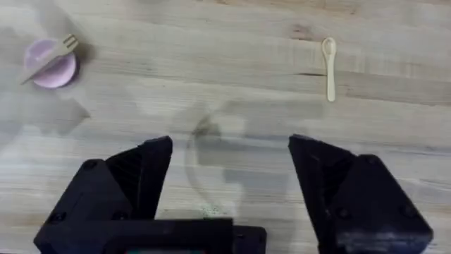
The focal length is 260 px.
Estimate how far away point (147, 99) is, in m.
0.434
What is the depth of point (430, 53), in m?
0.469
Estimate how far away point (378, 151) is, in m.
0.469
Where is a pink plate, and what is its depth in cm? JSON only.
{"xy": [53, 77], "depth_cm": 41.4}
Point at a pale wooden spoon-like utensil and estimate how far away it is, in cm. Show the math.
Pixel: (329, 44)
Edge pixels: (329, 37), (329, 100)
Apparent size = 100 - 37 = 63 px
True size ≈ 11.0 cm
Depth = focal length * true size / apparent size = 260 * 11.0 / 63 = 45.4 cm
